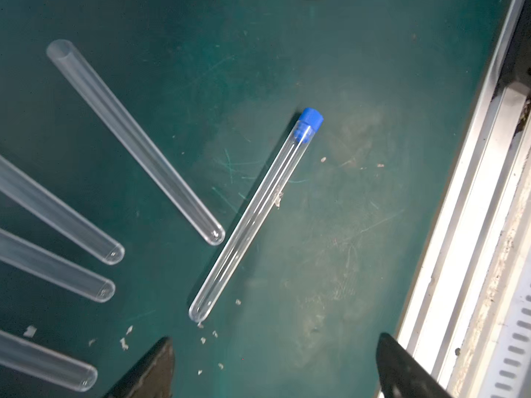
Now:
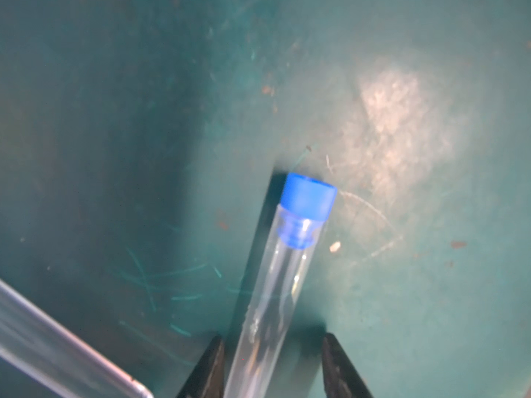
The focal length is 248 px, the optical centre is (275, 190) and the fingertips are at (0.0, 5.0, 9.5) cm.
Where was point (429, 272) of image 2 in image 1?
[367, 178]
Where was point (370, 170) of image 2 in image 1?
[340, 124]
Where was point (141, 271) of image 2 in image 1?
[229, 161]
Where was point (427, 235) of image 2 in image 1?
[366, 159]
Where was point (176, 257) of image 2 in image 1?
[247, 155]
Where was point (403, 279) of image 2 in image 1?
[355, 181]
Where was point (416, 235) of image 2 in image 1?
[361, 158]
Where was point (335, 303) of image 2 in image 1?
[322, 189]
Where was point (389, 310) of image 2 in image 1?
[348, 196]
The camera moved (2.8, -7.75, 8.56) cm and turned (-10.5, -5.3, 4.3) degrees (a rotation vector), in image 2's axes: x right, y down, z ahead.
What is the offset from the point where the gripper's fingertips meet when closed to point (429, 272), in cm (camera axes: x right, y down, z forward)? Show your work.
In image 1: (367, 178)
Lens distortion: small
Corrected for the turn = (367, 178) rotated by (10.5, 5.3, -4.3) degrees = (394, 122)
Shift in y = 122 - 272 = -150 px
Pixels from centre = 122 - 190 = -68 px
Depth = (focal length * move down - pixels from centre * move ahead) / shift = (248 * (-7.75) - (-68) * 8.56) / (-150) = (-1922 - (-582.08)) / (-150) = -1339.92 / (-150) = 8.9 cm
Right of the camera: about 5.6 cm
Down from the camera: about 2.8 cm
Offset = (right, down, depth) - fingertips = (5.6, 2.8, 8.9) - (0.0, 5.0, 9.5) = (5.6, -2.2, -0.6) cm
Between the fingers? no
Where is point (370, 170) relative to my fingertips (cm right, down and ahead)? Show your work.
In image 1: (340, 124)
Lens distortion: small
Corrected for the turn = (340, 124) rotated by (10.5, 5.3, -4.3) degrees = (363, 63)
Shift in y = 63 - 170 = -107 px
Pixels from centre = 63 - 190 = -127 px
Depth = (focal length * move down - pixels from centre * move ahead) / shift = (248 * (-7.75) - (-127) * 8.56) / (-107) = (-1922 - (-1087.12)) / (-107) = -834.88 / (-107) = 7.8 cm
Right of the camera = (x - centre x) * depth / focal length = (370 - 275) * 7.8 / 248 = 3.0 cm
Down from the camera = (y - centre y) * depth / focal length = (170 - 190) * 7.8 / 248 = -0.6 cm
Offset = (right, down, depth) - fingertips = (3.0, -0.6, 7.8) - (0.0, 5.0, 9.5) = (3.0, -5.6, -1.7) cm
Between the fingers? no
